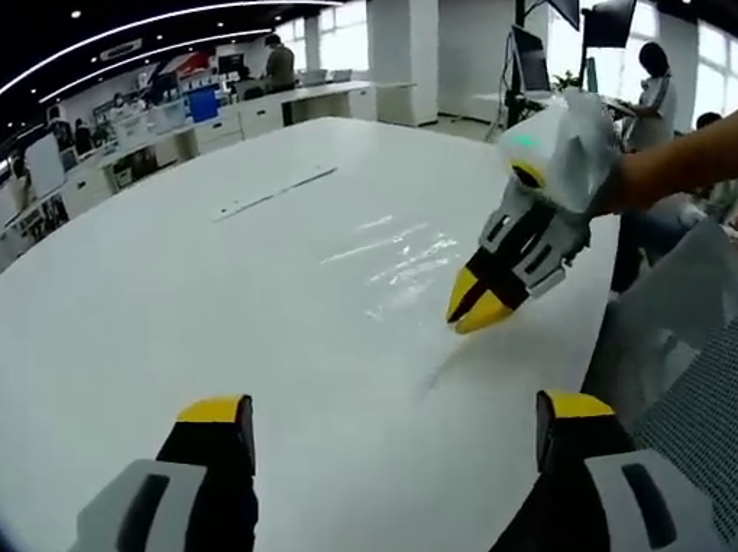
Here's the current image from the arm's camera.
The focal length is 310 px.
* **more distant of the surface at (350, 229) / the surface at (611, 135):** surface at (350, 229)
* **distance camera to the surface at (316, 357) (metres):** 0.275
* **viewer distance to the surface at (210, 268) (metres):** 0.393
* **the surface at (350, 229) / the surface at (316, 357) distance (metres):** 0.228
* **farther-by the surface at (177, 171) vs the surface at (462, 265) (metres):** 0.447
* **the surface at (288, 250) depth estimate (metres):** 0.415
